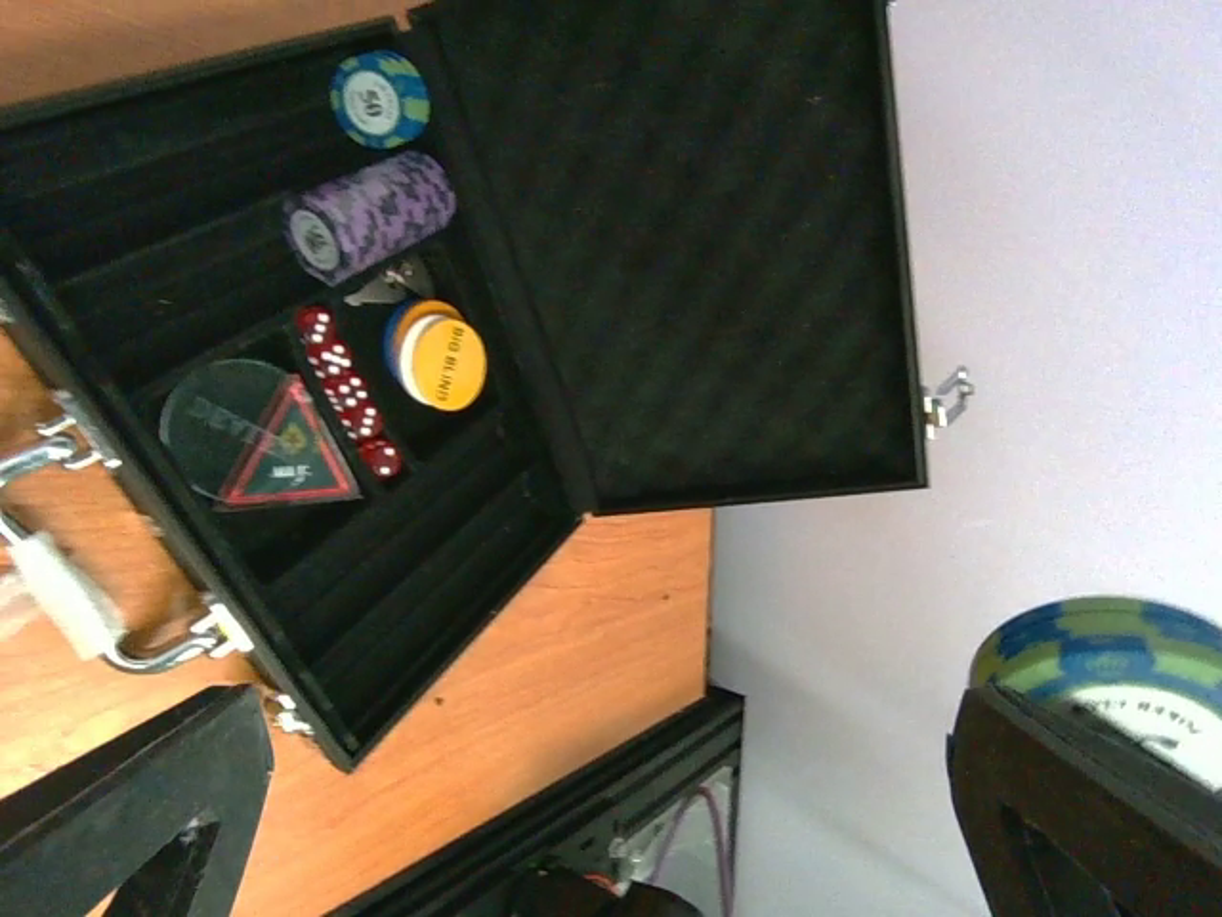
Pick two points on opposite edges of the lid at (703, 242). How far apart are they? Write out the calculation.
Real span ≈ 19.7 cm
Edge pixels: (516, 259), (904, 224)
Apparent span = √((904 - 516)² + (259 - 224)²) = 390 px
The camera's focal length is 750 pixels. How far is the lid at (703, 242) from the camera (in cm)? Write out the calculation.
Depth = focal length · real span / apparent span = 750 · 19.7 / 390 = 37.9 cm
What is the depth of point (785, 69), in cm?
32.6
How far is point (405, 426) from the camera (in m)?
0.39
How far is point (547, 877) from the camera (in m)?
0.49
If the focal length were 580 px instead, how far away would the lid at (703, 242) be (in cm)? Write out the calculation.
Depth = focal length · real span / apparent span = 580 · 19.7 / 390 = 29.3 cm
